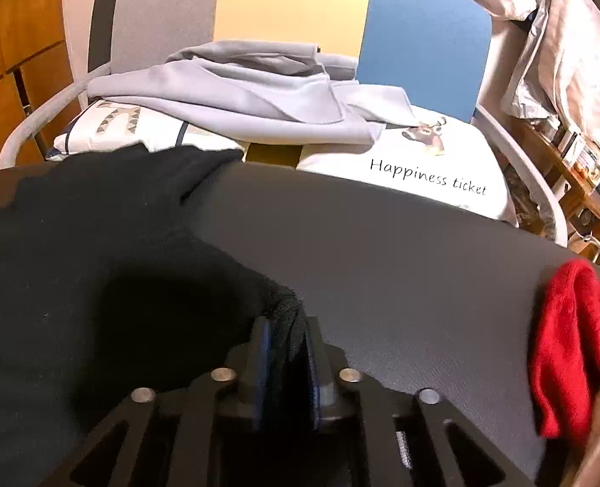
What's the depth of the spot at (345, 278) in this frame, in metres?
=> about 0.157 meters
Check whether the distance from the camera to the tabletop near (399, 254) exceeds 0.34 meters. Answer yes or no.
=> no
